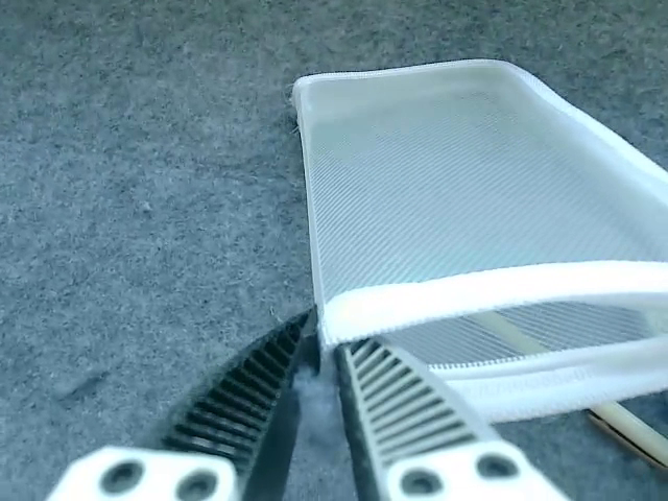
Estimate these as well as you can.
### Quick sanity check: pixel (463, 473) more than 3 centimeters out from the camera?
Yep

